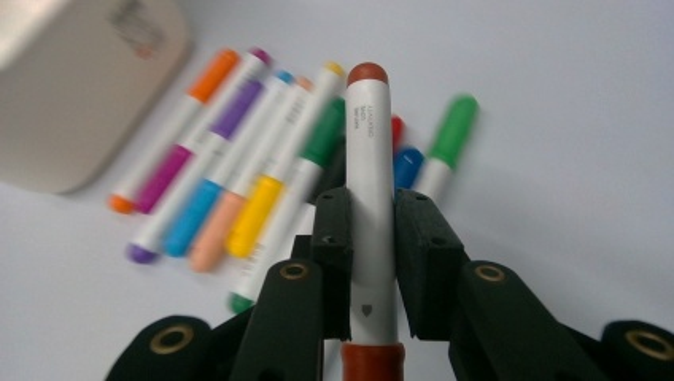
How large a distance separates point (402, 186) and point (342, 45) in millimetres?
112

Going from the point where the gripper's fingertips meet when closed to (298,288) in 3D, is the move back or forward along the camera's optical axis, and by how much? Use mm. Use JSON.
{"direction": "back", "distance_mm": 49}

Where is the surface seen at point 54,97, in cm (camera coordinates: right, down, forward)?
(-16.6, -5.5, 20.2)

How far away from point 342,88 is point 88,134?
0.172m

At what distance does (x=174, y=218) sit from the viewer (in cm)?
19.9

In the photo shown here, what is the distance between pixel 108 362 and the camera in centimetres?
18.2

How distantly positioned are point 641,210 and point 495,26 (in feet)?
0.436

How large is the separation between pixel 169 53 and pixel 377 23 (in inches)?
6.23

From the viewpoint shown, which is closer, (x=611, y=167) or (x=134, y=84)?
(x=611, y=167)

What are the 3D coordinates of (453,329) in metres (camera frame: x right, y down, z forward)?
(0.024, 0.028, 0.070)

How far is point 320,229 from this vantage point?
0.079 m

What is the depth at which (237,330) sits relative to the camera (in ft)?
0.206

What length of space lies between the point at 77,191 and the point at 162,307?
11.0 cm

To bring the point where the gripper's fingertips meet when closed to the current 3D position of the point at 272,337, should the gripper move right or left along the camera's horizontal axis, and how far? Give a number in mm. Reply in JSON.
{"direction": "left", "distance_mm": 18}

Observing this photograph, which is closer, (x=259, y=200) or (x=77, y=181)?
(x=259, y=200)

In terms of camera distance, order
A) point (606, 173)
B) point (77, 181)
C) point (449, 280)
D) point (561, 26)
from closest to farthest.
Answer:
1. point (449, 280)
2. point (606, 173)
3. point (561, 26)
4. point (77, 181)

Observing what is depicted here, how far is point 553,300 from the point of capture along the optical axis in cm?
15.2

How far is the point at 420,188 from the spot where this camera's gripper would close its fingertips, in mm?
80

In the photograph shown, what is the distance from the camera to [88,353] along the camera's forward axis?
0.185 meters

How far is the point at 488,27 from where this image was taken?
0.216 meters

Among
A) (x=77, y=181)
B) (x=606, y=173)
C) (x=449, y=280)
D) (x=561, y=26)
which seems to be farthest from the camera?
(x=77, y=181)

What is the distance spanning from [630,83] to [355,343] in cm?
20.6

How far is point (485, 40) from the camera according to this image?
0.213 metres

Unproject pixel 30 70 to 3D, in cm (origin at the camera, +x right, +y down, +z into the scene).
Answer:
(-16.7, -6.6, 18.7)

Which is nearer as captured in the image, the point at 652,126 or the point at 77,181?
the point at 652,126

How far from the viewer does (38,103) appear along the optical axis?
0.196m

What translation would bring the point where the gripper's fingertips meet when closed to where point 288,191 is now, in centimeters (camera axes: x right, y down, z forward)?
(-3.6, -0.6, 8.0)
